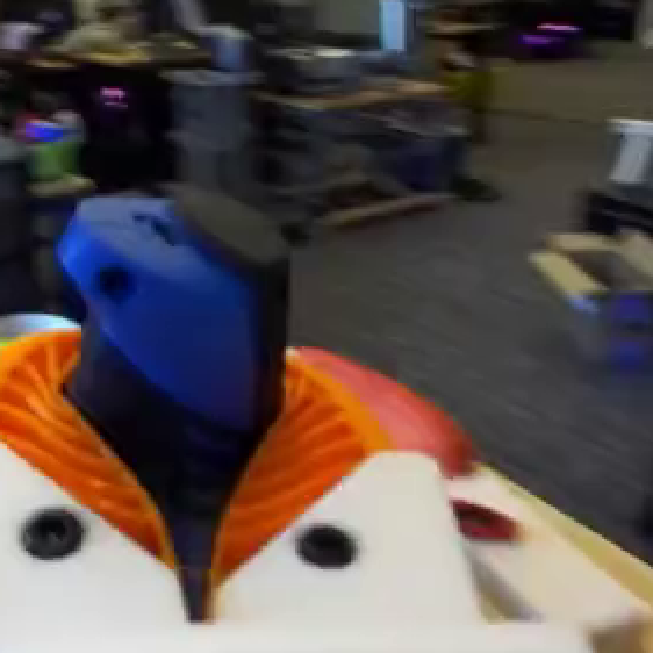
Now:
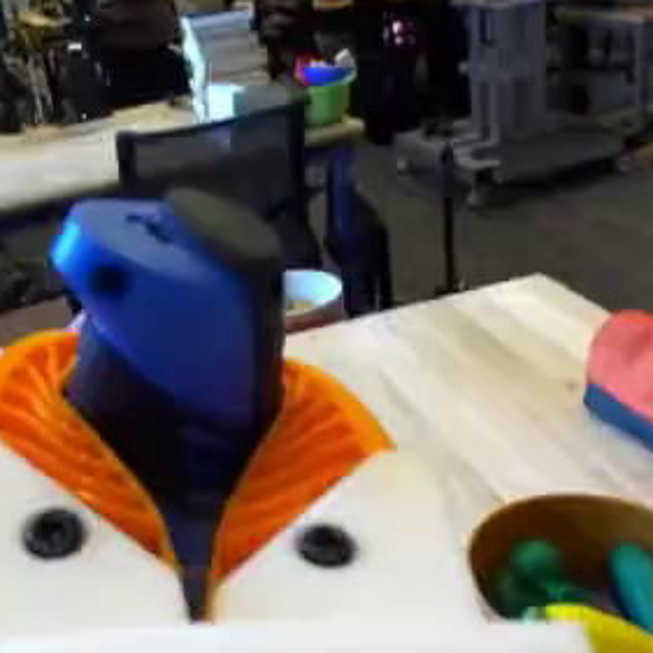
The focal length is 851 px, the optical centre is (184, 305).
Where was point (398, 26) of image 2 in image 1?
[110, 92]
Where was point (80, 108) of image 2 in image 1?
out of view
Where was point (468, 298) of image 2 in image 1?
hidden
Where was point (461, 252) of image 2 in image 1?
hidden
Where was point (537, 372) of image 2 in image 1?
hidden
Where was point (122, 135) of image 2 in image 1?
out of view
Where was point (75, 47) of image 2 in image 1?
out of view
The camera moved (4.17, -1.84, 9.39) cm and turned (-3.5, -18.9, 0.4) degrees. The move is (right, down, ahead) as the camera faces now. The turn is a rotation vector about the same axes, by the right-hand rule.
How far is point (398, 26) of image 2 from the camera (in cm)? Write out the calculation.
Same point in image 1: (110, 92)
Lens distortion: small
Corrected for the turn = (110, 92) rotated by (3.5, 18.9, -0.4) degrees = (395, 28)
Disparity in x = 395 − 398 = -3 px, too small to triangulate
Estimated depth ≈ 465.3 cm
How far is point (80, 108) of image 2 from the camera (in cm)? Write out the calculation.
Same point in image 1: out of view, so can't triangulate
Estimated depth ≈ 298.4 cm
